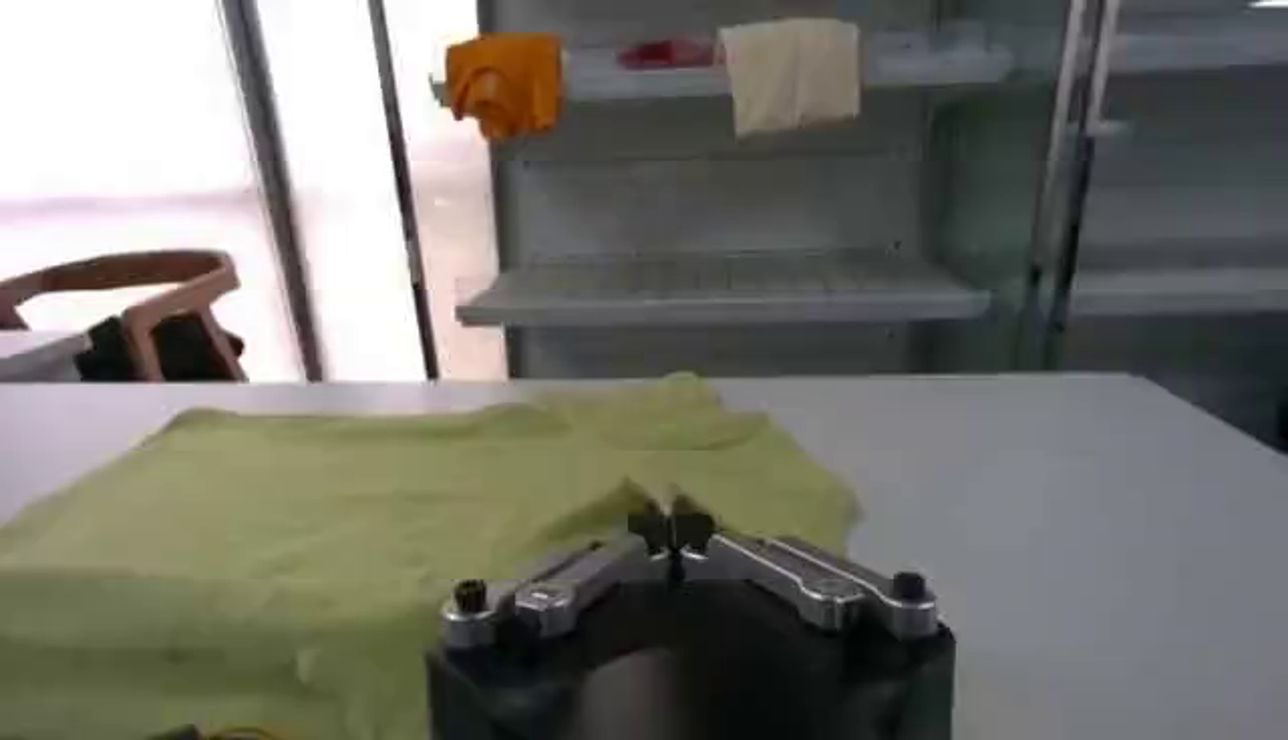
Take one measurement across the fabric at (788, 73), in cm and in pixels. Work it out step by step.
Real span: about 19.1 cm
Edge pixels: (731, 82), (858, 63)
Span in the image = sqrt((858 - 731)^2 + (82 - 63)^2) = 128 px
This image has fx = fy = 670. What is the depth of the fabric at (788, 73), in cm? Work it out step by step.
Depth = focal length * real span / span in the image = 670 * 19.1 / 128 = 100.0 cm
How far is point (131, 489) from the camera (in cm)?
45.2
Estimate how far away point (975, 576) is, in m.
0.329
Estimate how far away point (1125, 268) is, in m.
1.271
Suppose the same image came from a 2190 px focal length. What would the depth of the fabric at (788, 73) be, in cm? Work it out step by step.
Depth = focal length * real span / span in the image = 2190 * 19.1 / 128 = 326.8 cm
